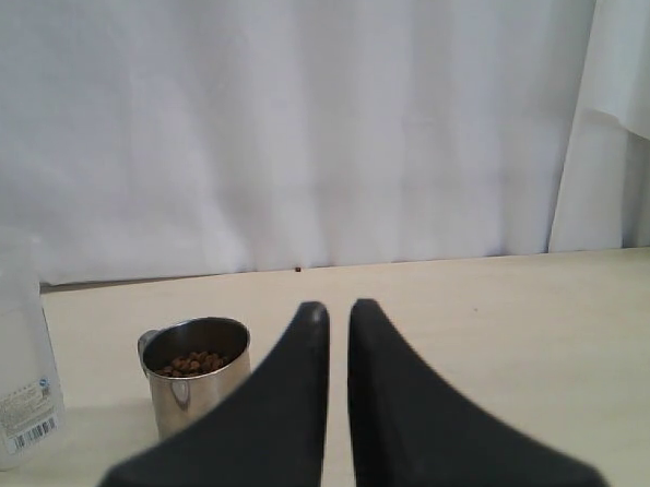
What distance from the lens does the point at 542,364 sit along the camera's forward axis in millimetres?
517

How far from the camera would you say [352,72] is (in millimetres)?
639

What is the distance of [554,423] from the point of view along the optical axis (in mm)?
444

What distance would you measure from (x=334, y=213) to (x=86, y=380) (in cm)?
34.8

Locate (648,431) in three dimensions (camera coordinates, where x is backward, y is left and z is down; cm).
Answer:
(-43.2, -25.2, 14.6)

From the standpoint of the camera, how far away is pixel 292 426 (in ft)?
0.22

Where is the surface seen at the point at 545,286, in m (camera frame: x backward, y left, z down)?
(-0.661, -0.267, 0.052)

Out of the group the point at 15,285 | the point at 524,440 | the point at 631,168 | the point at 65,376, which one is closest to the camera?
the point at 524,440

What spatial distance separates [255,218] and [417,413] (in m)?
0.64

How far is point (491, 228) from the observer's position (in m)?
0.74

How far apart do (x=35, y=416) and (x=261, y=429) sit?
426 mm

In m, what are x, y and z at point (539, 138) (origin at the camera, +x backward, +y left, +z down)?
(-0.698, -0.277, -0.137)

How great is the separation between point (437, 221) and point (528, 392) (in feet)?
0.97

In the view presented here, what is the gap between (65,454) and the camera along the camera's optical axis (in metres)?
0.43

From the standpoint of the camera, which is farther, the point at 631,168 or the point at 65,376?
the point at 631,168

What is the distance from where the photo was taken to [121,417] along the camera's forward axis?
47.0 cm

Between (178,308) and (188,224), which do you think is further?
(188,224)

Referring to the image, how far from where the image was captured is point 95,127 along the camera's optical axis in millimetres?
637

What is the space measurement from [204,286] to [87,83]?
0.917 ft

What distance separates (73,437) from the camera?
1.480 feet

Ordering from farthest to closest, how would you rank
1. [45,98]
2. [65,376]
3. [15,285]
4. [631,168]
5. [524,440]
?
1. [631,168]
2. [45,98]
3. [65,376]
4. [15,285]
5. [524,440]

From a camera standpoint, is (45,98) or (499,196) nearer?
(45,98)

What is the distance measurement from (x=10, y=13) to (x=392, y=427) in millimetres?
681
